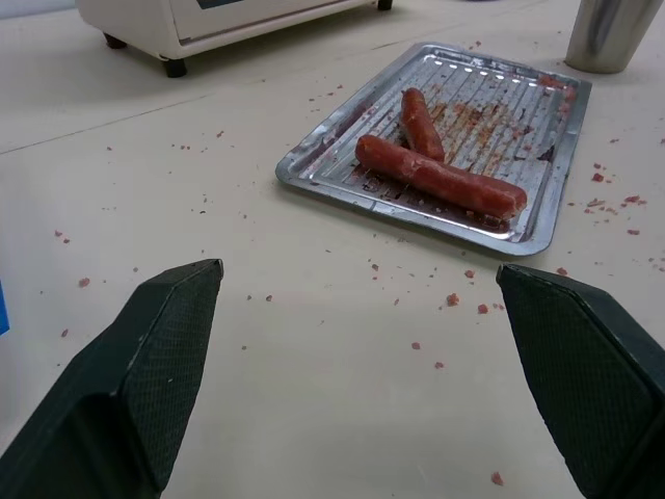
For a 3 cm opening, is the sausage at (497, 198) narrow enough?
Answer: Yep.
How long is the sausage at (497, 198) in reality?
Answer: Best guess, 9.0 cm.
